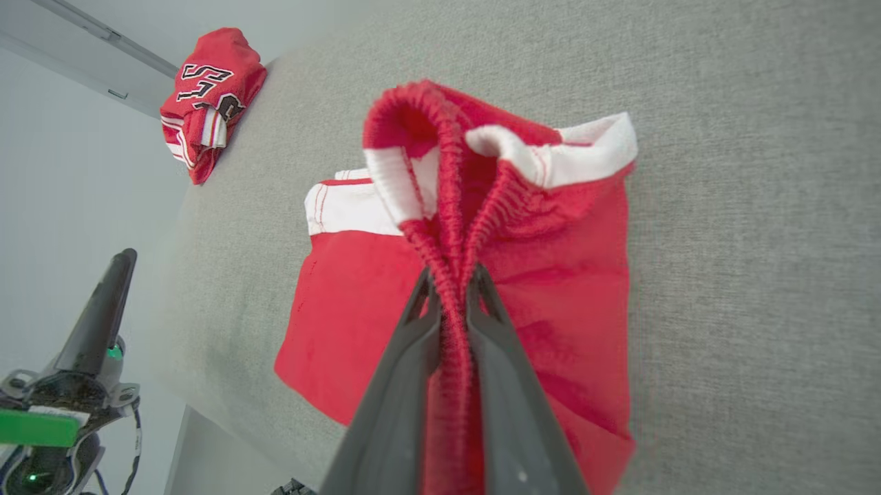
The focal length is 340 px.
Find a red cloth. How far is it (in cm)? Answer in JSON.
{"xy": [221, 74], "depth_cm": 44.1}
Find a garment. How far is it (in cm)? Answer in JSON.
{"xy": [512, 170], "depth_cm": 9.3}
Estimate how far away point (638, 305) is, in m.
0.154
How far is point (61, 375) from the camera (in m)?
0.206
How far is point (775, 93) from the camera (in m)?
0.144
